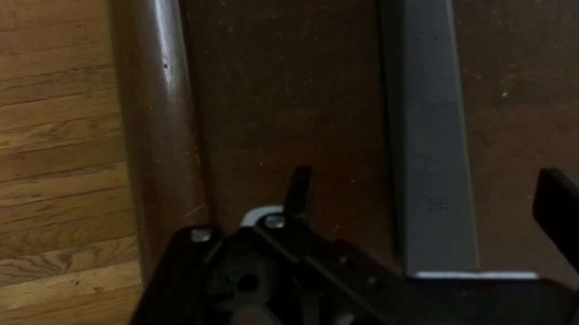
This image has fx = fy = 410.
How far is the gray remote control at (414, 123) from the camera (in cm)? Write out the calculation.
True span ≈ 4.4 cm
Opposite edges: (387, 126), (464, 119)
Span in the image = √((464 − 387)² + (126 − 119)²) = 77 px
Distance from the camera = focal length × true span ÷ span in the image = 410 × 4.4 ÷ 77 = 23.4 cm
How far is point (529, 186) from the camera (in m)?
0.259
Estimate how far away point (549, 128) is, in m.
0.262
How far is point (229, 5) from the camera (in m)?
0.249
